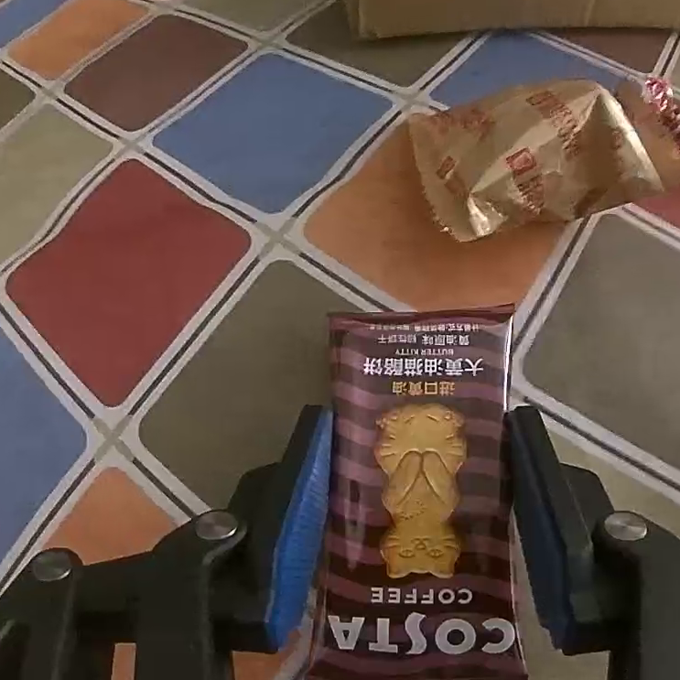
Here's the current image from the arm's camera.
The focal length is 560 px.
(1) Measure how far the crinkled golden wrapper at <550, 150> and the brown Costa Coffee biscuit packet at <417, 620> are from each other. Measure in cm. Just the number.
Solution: 11.6
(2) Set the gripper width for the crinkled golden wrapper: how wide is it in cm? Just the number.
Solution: 4.0
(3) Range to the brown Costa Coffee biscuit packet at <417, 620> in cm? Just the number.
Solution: 9.7
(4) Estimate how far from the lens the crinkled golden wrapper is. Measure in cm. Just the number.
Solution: 14.2
